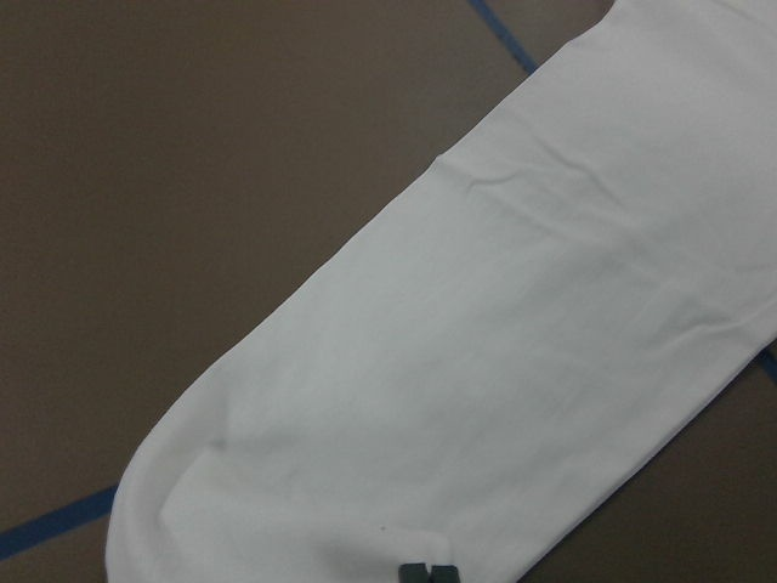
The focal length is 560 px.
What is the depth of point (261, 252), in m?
0.284
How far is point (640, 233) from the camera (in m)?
0.297
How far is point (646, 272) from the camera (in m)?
0.285
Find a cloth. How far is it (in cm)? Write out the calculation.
Position in the image: (543, 309)
Opposite edges: (374, 217), (619, 484)
Size in the image = √((619 - 374)² + (484 - 217)²) = 362 px
Physical size ≈ 16.9 cm
Depth = focal length × physical size / size in the image = 560 × 16.9 / 362 = 26.1 cm
